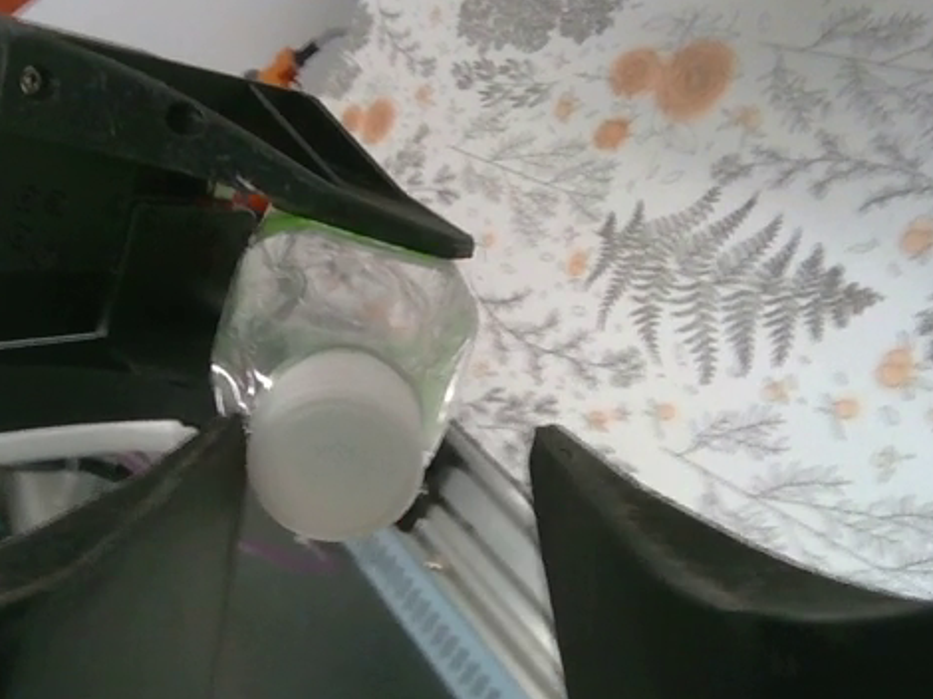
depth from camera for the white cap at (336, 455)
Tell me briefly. Depth: 135 millimetres.
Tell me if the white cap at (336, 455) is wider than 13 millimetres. Yes
